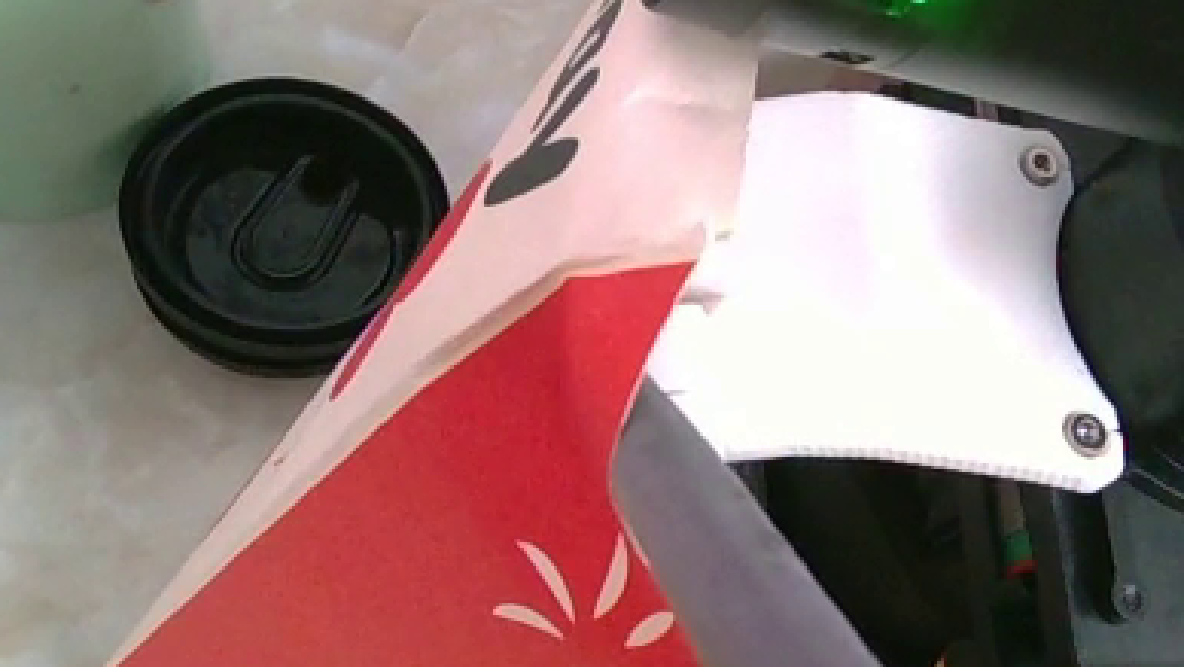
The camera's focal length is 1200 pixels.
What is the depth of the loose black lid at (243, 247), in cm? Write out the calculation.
Actual span ≈ 8.9 cm
Opposite edges: (179, 339), (350, 95)
Apparent span = √((350 − 179)² + (339 − 95)²) = 298 px
Distance = focal length × actual span / apparent span = 1200 × 8.9 / 298 = 35.8 cm
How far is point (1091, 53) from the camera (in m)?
0.086
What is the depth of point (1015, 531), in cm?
16.7
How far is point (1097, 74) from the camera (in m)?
0.088
